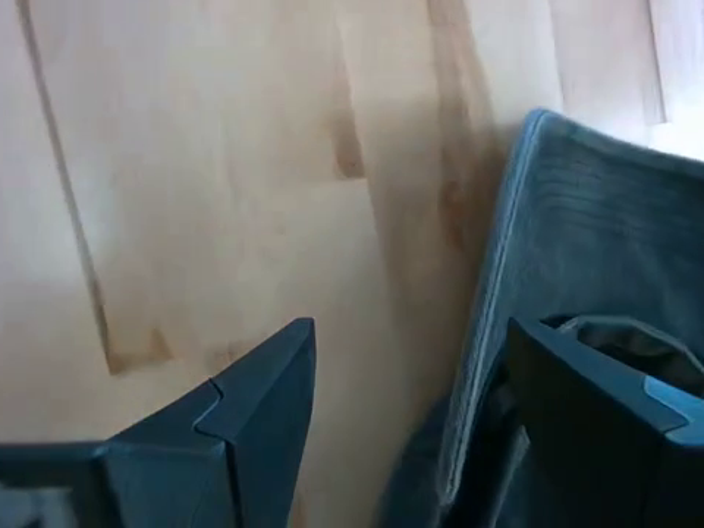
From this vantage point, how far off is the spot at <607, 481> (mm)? Approximately 68 mm
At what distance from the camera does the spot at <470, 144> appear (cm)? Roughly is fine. Approximately 18 cm
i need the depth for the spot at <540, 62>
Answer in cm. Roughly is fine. Approximately 18 cm
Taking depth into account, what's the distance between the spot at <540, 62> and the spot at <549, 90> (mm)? Approximately 11 mm
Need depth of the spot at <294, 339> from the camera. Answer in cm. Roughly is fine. Approximately 9 cm
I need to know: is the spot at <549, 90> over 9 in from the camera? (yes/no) No
